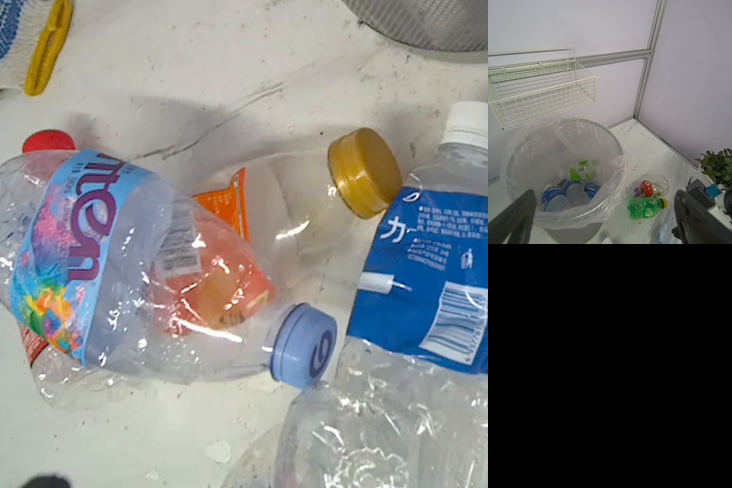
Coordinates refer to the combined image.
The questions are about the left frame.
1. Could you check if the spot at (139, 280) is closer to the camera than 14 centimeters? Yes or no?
No.
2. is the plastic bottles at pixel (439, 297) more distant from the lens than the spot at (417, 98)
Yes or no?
No.
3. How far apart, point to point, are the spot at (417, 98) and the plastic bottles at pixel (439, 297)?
116 millimeters.
